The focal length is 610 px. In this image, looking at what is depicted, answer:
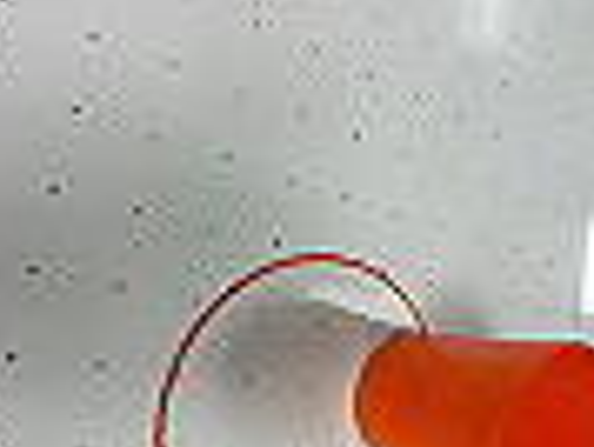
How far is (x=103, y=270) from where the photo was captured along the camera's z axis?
7.90 inches

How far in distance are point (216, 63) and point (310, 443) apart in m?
0.146

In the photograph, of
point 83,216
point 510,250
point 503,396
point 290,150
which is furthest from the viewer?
point 510,250

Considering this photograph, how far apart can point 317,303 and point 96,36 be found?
119 millimetres

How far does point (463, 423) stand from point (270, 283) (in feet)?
0.281

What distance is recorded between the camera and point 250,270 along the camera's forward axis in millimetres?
223

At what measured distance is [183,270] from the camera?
21.2 cm

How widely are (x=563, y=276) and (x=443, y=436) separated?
0.490ft

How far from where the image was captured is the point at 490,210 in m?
0.277

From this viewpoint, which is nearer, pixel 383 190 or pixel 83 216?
pixel 83 216

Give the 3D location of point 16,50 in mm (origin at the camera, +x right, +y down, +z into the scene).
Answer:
(-82, -51, 191)

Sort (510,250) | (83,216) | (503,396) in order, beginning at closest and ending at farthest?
(503,396) → (83,216) → (510,250)

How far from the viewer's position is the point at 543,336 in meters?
0.292

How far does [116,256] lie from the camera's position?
0.202 meters

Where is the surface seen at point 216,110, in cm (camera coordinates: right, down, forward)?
(-2.8, -4.0, 21.8)

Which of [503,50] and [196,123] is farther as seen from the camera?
[503,50]

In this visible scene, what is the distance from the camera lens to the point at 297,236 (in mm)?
232

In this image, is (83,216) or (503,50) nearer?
(83,216)

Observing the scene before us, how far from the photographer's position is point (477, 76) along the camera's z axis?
0.275 metres

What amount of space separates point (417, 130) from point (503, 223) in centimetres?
6.6

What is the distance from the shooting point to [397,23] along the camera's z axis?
0.837 ft

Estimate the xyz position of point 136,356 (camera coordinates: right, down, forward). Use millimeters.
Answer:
(-52, 44, 205)

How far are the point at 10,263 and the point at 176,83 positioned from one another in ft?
0.254
